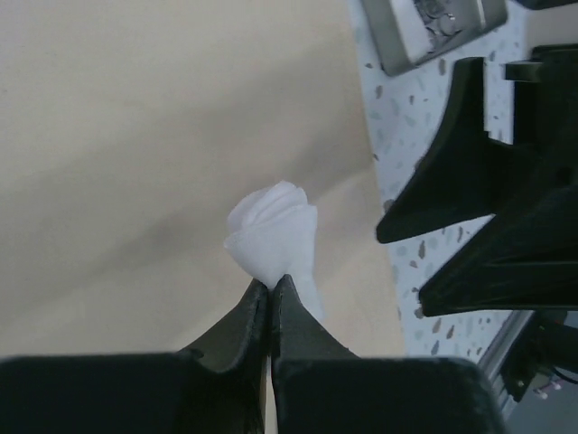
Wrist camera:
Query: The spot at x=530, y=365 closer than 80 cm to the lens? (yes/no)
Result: yes
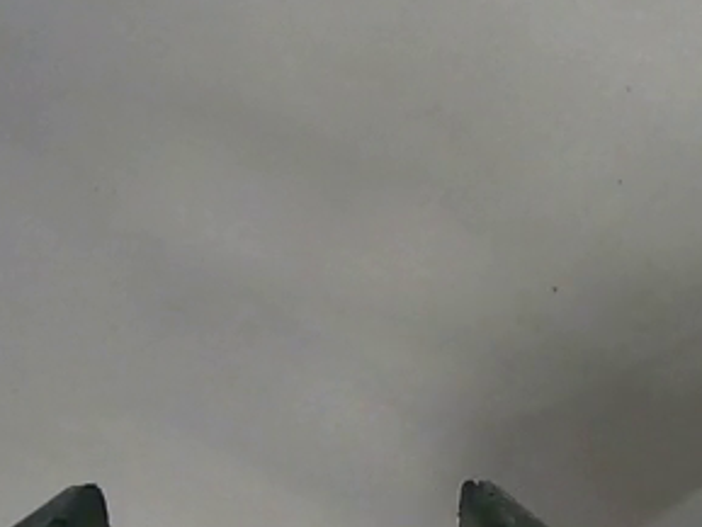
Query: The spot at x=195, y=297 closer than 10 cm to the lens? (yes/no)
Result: no
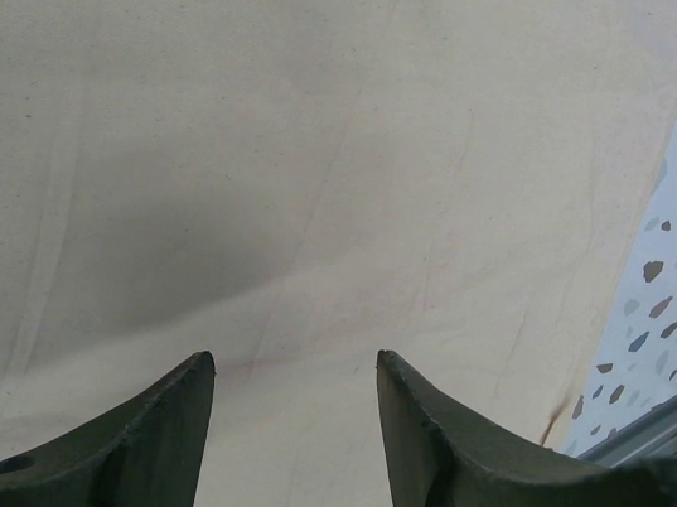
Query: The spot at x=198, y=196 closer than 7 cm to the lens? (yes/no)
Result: no
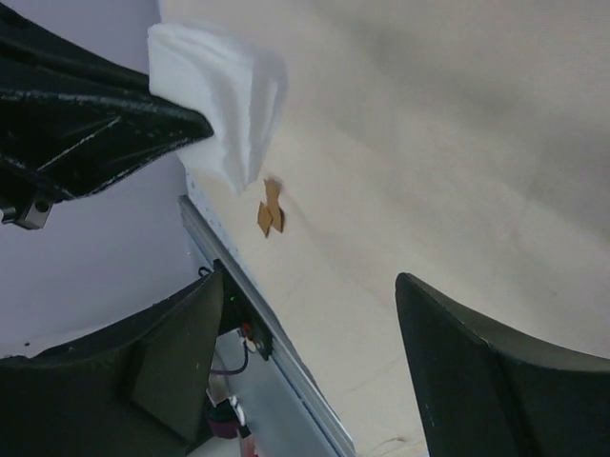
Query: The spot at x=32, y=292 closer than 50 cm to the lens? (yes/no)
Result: no
